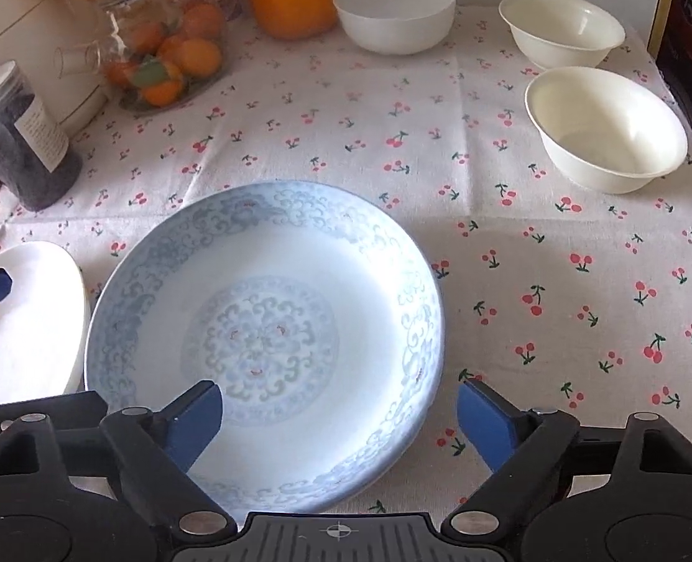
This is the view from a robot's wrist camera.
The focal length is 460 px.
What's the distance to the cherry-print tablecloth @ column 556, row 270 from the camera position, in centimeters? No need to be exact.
25 centimetres
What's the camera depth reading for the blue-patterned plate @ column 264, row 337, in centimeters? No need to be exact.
23 centimetres
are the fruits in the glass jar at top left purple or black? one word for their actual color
Orange
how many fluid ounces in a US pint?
16 fluid ounces
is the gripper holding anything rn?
No, the jaws are open and nothing is gripped between them.
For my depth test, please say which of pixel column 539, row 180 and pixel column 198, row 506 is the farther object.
Pixel column 539, row 180
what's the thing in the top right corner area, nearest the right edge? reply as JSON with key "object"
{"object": "cream bowl"}
